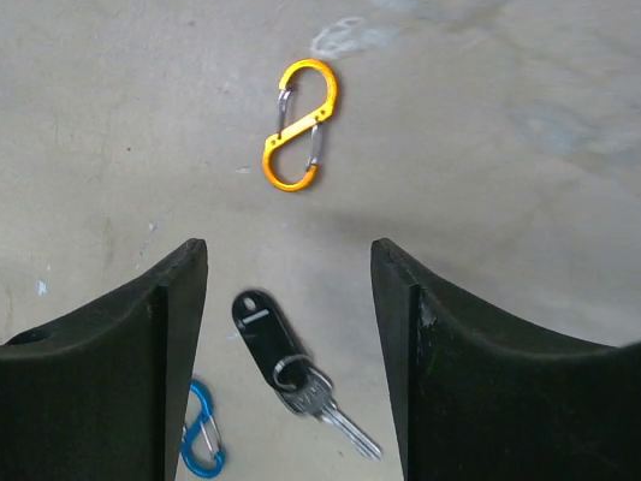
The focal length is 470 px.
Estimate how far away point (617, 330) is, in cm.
16.5
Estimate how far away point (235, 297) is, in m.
0.21
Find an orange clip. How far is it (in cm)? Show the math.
Position in the image: (312, 120)
Edges: (284, 190), (315, 60)
Apparent size = √((315 - 284)² + (190 - 60)²) = 134 px
Real size ≈ 5.1 cm
Distance = focal length × real size / apparent size = 470 × 5.1 / 134 = 17.9 cm
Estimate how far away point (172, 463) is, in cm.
10.8
